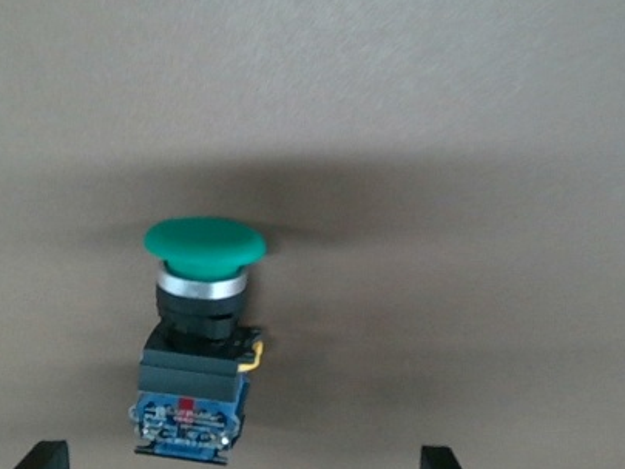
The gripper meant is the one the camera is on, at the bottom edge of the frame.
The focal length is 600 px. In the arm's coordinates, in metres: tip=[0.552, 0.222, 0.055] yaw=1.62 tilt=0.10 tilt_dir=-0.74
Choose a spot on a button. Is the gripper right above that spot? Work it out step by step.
Button: pixel (196, 334)
Where the gripper would land: (270, 373)
Gap right in the image ≈ -0.021 m
Gap up in the image ≈ 0.025 m
Image right, in the arm's axes = (cos(yaw), sin(yaw)) = (cos(1.62), sin(1.62)) = (-0.049, 0.999)
Image up, in the arm's axes = (-sin(yaw), cos(yaw)) = (-0.999, -0.049)
Move = gap right × image right + gap up × image up = -0.021 × (-0.049, 0.999) + 0.025 × (-0.999, -0.049) = (-0.024, -0.022) m
Target = tip + move = (0.552, 0.222) + (-0.024, -0.022) = (0.528, 0.200) m
Length of the move = √((-0.024)² + (-0.022)²) = 0.033 m
Lined up (within 0.02 m)? 0.033 ≥ 0.02, so no
